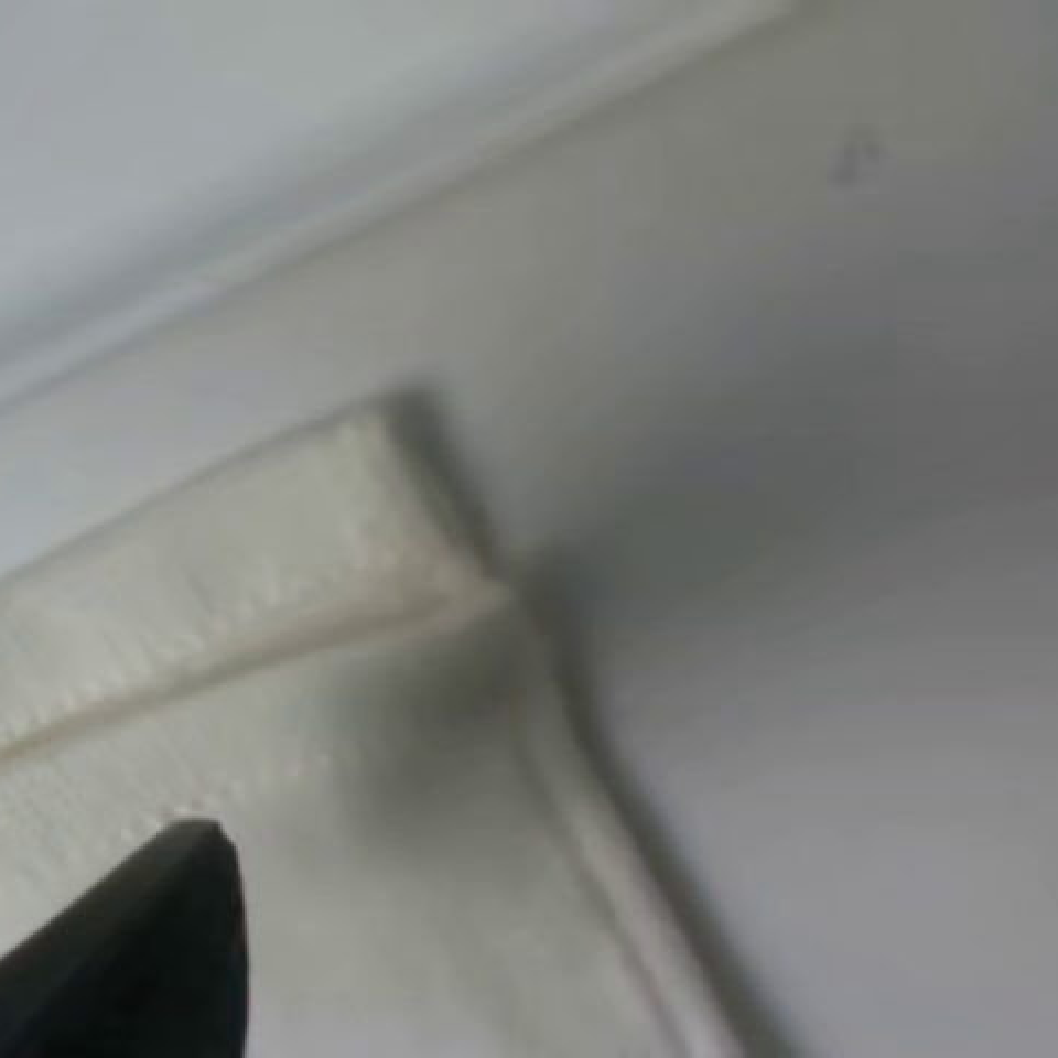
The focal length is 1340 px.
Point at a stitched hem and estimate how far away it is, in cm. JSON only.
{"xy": [243, 607], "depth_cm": 13.6}
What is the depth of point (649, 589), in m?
0.141
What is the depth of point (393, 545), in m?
0.136
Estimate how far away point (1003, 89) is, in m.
0.127
